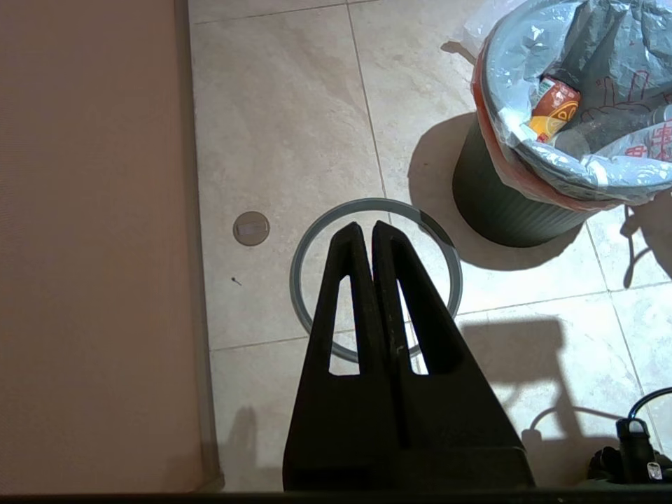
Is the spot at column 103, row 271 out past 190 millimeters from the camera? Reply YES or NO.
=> YES
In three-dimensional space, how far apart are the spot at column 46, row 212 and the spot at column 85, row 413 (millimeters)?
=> 156
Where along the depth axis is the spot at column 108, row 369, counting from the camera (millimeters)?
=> 384
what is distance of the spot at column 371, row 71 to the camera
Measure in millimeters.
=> 823
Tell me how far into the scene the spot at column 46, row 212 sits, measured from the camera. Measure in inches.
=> 13.3
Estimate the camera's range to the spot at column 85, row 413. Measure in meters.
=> 0.341
